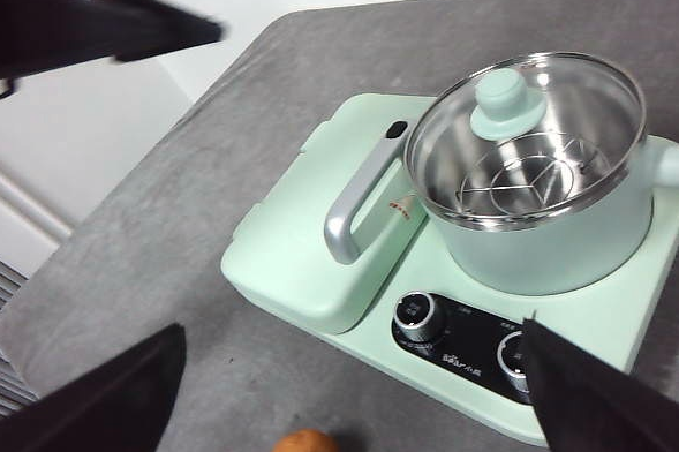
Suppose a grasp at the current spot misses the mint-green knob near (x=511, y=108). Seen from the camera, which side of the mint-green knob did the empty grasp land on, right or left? Left
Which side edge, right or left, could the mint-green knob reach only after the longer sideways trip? Left
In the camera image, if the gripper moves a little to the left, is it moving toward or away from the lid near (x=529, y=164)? Away from
